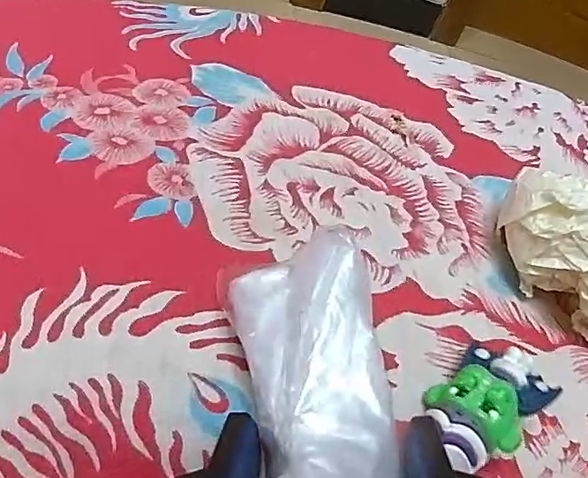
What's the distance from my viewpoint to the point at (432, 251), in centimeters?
Depth: 18.6 centimeters.
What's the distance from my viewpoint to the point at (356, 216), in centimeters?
Depth: 18.7 centimeters.
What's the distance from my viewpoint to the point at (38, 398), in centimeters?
Depth: 12.0 centimeters.
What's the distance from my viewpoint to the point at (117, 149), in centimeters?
Depth: 18.2 centimeters.
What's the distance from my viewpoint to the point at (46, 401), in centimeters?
Depth: 12.0 centimeters.
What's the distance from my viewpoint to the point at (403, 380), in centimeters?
Depth: 14.8 centimeters.
